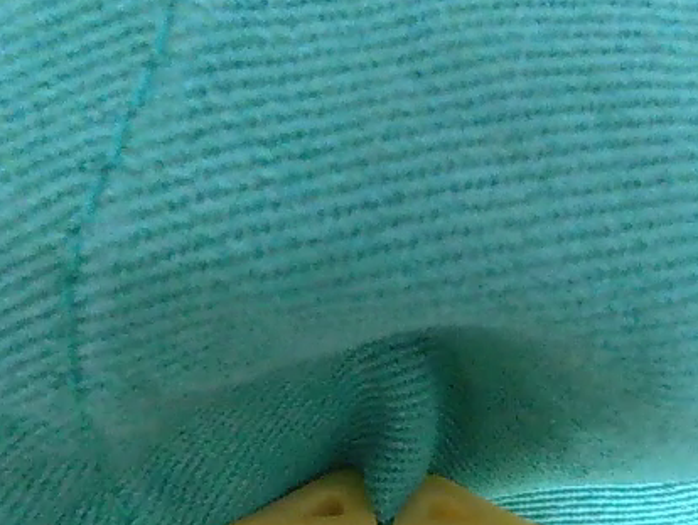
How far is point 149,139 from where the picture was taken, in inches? About 2.1 inches.
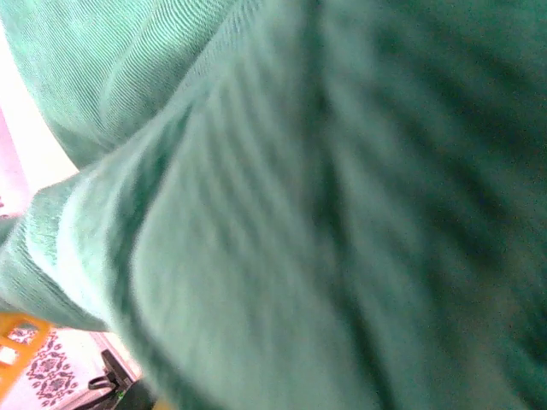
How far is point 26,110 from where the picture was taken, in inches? About 14.6 inches.
